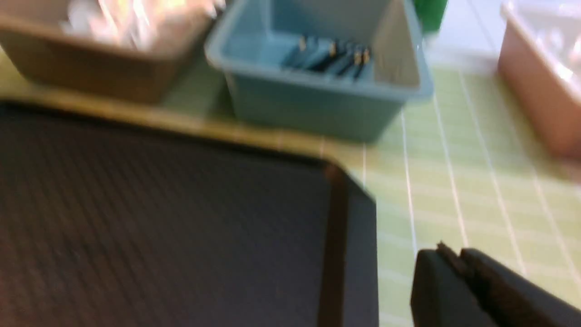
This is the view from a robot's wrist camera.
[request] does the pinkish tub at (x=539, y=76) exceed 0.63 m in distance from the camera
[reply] Nope.
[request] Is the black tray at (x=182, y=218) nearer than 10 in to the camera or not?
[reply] Nope.
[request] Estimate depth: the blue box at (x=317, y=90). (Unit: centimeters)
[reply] It's about 37.4 cm away.
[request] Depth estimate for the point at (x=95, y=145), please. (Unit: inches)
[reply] 14.5 in, roughly.
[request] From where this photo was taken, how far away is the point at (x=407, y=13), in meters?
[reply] Roughly 0.469 m from the viewpoint.
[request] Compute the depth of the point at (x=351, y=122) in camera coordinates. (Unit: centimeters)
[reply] The point at (x=351, y=122) sits about 40.5 cm away.
